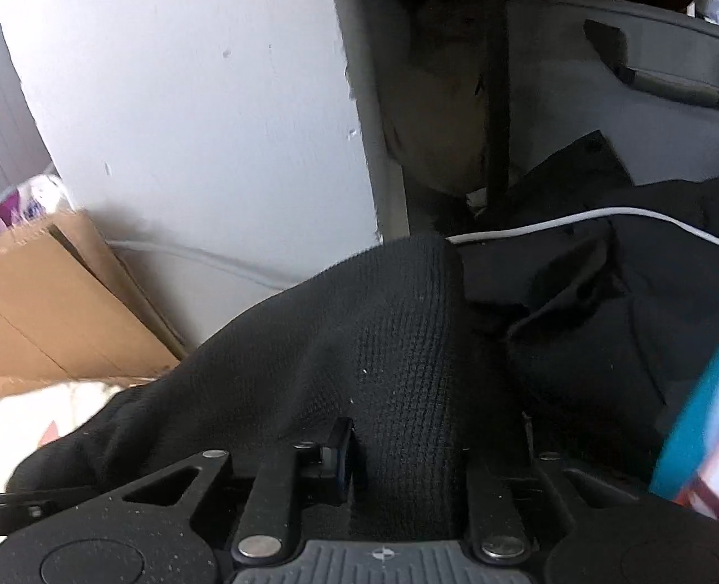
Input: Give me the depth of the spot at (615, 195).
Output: 12 inches.
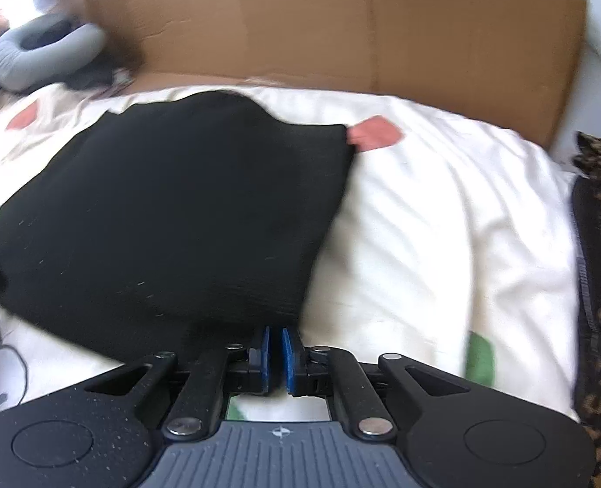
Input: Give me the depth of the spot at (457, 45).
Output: 10 inches.
